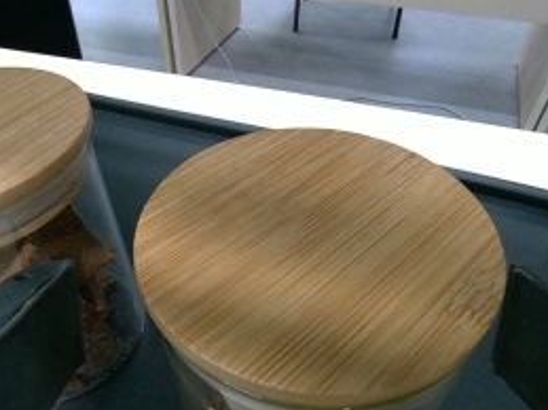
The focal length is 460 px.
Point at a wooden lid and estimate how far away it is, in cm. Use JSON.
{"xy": [320, 256], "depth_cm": 8.2}
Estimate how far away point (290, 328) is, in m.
0.072
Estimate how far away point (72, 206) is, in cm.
11.7
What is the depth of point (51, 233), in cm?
11.5
